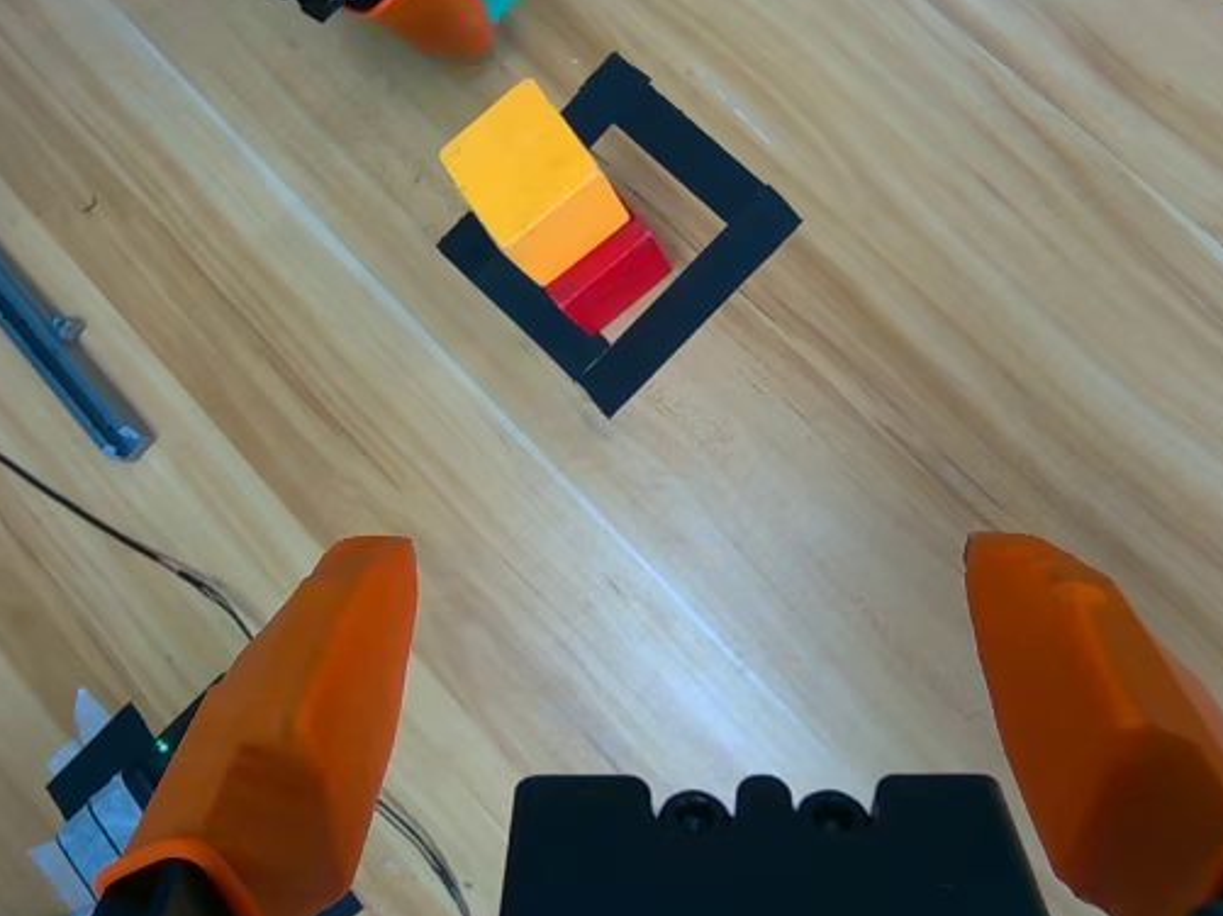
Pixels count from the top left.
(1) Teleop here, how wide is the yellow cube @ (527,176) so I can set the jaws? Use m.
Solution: My estimate is 0.052m.
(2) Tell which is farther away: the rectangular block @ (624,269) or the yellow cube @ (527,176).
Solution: The rectangular block is further.
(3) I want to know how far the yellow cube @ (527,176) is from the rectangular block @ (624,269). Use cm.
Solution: Roughly 5.5cm.
